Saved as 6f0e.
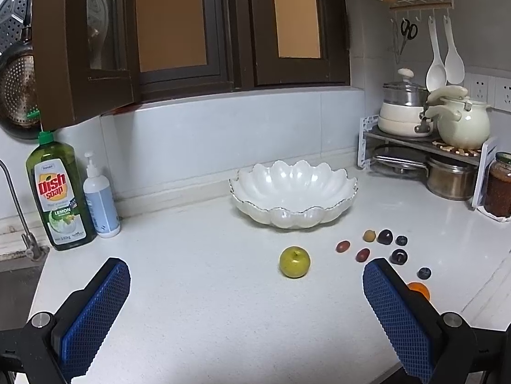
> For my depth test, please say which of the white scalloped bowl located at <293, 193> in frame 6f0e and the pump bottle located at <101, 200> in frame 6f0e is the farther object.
white scalloped bowl
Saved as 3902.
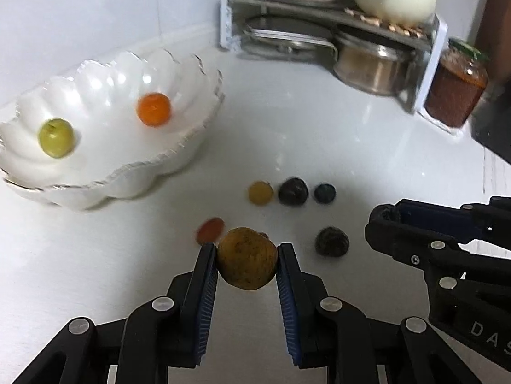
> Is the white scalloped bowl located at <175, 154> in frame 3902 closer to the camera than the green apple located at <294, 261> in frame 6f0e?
Yes
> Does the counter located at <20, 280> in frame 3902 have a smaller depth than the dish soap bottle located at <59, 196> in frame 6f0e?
Yes
